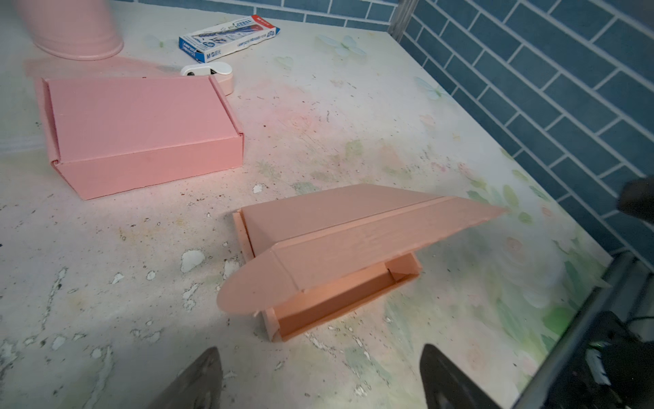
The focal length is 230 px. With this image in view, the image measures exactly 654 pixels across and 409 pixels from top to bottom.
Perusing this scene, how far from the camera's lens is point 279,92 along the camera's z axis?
37.9 cm

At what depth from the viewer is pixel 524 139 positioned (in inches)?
20.68

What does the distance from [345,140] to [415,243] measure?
282mm

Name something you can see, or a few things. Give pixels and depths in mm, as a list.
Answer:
- closed pink box (141,135): 212 mm

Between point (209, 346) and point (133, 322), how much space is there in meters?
0.060

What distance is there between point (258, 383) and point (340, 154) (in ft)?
0.920

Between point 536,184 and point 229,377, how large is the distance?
2.059 feet

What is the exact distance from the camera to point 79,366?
0.158 metres

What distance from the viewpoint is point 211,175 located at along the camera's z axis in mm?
262

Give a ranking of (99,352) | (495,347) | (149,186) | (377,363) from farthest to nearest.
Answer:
(495,347) > (149,186) > (377,363) > (99,352)

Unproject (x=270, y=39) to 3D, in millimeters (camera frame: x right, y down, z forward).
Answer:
(-95, -344, 458)

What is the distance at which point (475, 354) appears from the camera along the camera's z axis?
0.246 metres

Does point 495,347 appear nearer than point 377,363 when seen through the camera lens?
No

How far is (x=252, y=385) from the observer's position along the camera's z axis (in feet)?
0.588

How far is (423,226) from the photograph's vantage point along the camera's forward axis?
0.130 meters

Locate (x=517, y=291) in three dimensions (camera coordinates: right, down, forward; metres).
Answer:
(0.270, 0.085, 0.309)

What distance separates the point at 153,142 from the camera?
21.2 centimetres

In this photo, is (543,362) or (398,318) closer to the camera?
(398,318)
